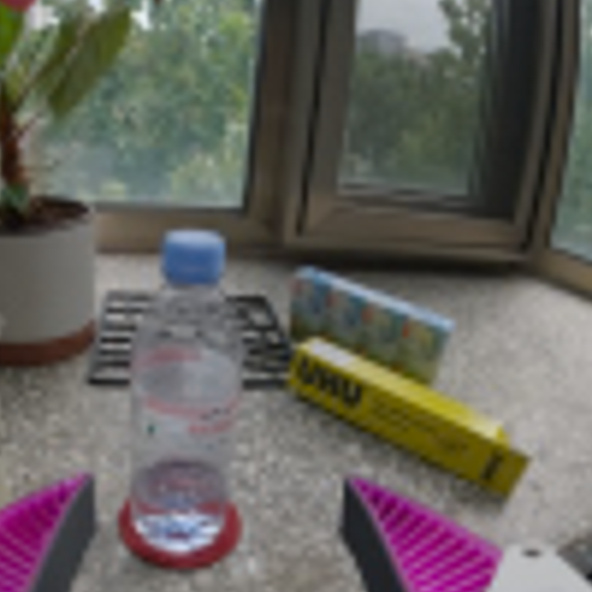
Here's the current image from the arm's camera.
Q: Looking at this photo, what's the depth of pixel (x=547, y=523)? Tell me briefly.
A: 0.396 metres from the camera.
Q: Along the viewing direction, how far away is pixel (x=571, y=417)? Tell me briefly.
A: About 0.573 metres from the camera.
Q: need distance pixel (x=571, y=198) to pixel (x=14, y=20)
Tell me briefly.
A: I'd say 1.166 metres.
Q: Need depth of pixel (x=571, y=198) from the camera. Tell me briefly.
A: Roughly 1.095 metres.
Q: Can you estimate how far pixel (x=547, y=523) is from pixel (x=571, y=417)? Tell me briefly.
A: ~0.218 metres
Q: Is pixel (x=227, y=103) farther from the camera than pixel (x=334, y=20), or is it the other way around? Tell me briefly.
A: The farther one is pixel (x=227, y=103).
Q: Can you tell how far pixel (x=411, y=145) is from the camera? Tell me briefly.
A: Its depth is about 1.000 metres.
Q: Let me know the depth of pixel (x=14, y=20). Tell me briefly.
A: Looks like 0.475 metres.
